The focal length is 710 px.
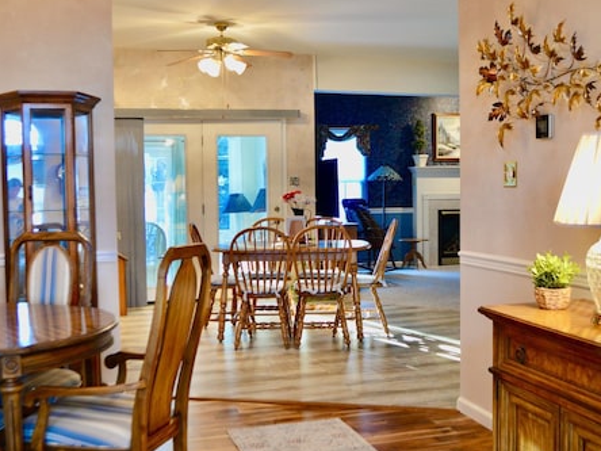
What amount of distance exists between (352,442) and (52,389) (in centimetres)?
166

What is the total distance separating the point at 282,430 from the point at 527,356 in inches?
63.7

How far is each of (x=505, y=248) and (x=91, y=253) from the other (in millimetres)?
1948

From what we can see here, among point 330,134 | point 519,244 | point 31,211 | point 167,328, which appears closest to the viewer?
point 167,328

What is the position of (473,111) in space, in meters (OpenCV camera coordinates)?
(0.89, -0.58, 3.59)

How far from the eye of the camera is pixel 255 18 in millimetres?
6248

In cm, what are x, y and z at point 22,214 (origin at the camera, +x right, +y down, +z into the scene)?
(-152, -6, 392)

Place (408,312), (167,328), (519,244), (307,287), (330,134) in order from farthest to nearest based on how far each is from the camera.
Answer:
(330,134)
(408,312)
(307,287)
(519,244)
(167,328)

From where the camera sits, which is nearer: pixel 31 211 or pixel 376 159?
pixel 31 211

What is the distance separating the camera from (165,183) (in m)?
7.72

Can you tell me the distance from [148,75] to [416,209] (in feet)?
15.4

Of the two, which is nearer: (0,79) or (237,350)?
(0,79)

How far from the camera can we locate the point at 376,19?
6.33m

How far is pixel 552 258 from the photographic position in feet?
8.20

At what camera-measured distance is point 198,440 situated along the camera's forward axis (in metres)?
3.50

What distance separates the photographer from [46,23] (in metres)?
4.04

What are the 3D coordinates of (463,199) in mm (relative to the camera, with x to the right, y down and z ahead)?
(869, -137, 3738)

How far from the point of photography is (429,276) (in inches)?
373

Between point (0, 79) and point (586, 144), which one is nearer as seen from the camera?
point (586, 144)

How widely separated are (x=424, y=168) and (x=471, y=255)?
696cm

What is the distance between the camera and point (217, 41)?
647 cm

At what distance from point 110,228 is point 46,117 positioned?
0.74 m

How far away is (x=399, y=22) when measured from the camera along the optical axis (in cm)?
645
